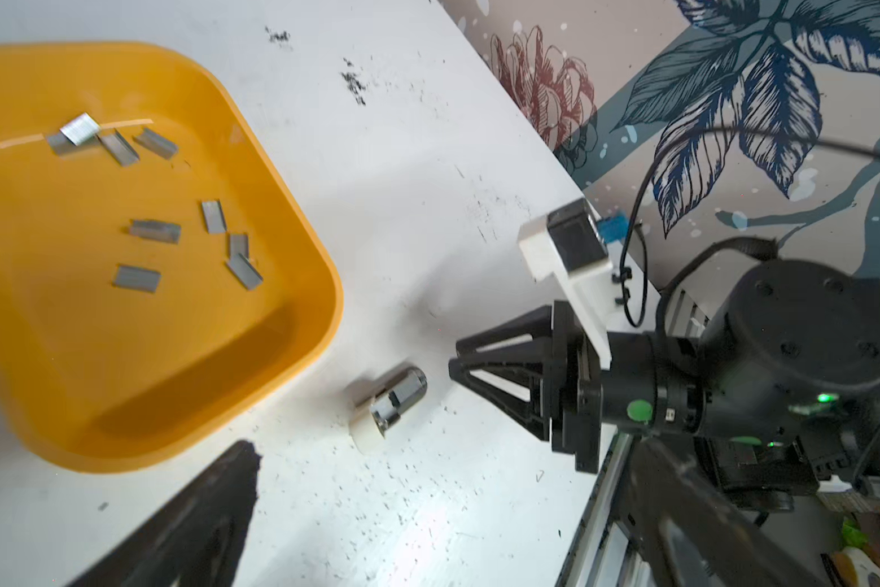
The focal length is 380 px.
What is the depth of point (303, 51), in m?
0.441
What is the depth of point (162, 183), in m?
0.295
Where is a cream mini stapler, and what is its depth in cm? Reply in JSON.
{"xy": [390, 405], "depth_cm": 29.7}
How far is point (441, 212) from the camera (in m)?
0.443
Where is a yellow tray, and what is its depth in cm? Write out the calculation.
Position in the image: (79, 348)
Edge pixels: (7, 45), (218, 428)
Apparent size = √((218 - 7)² + (428 - 45)²) = 437 px
Actual size ≈ 24.5 cm
Depth = focal length × actual size / apparent size = 380 × 24.5 / 437 = 21.3 cm
